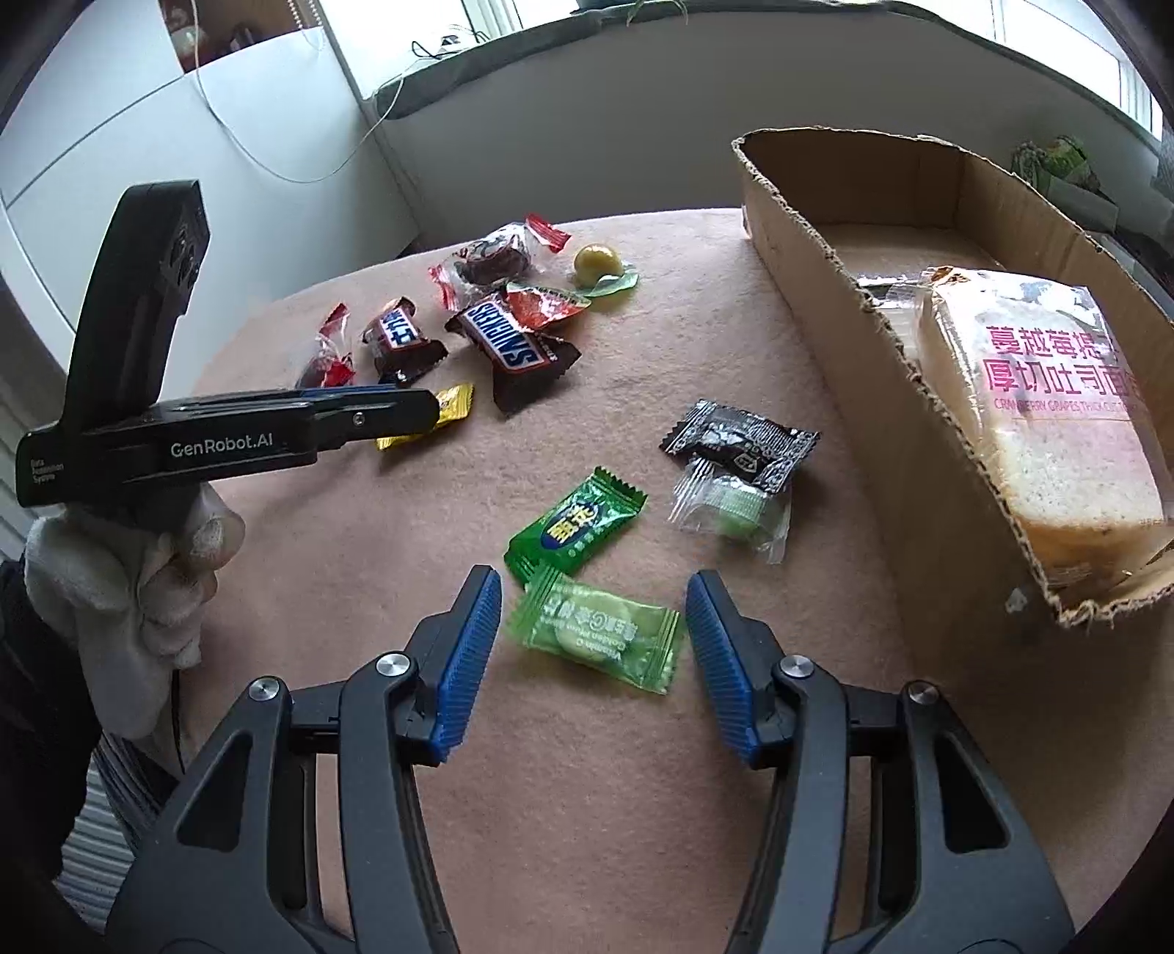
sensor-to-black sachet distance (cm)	14.1
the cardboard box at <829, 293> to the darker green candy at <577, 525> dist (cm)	10.6
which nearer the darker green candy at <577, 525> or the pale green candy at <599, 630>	pale green candy
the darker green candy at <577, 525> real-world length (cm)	4.9
